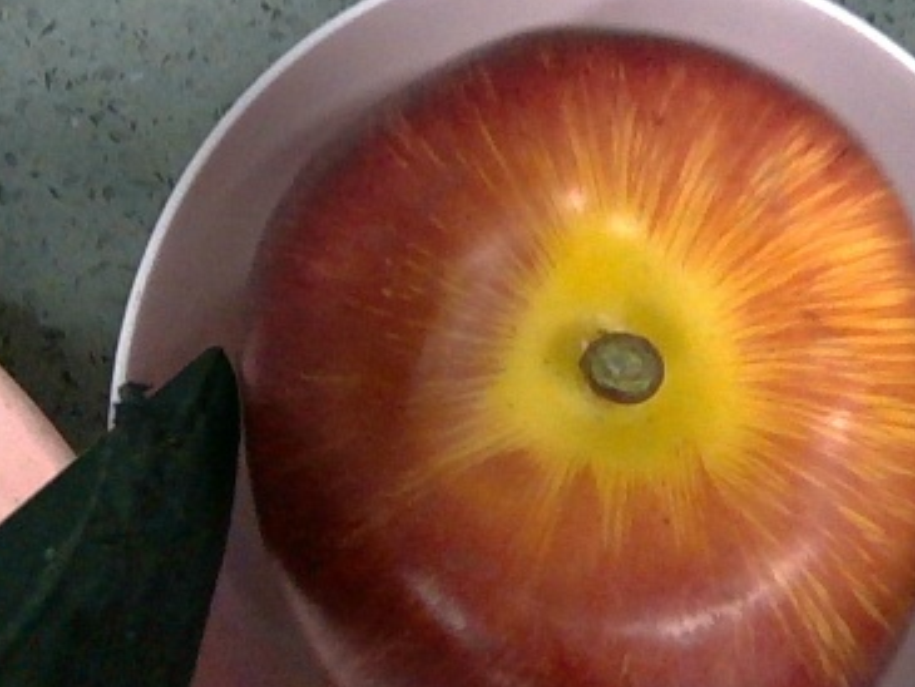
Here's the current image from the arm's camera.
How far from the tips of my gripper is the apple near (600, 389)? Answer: Approx. 1.7cm.
